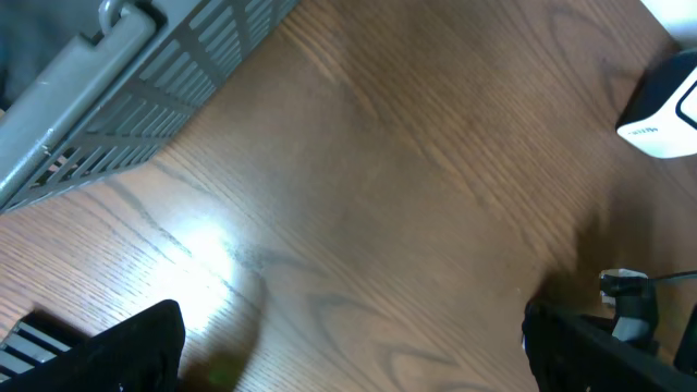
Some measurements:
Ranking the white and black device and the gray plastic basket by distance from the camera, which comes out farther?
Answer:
The white and black device is the farther one.
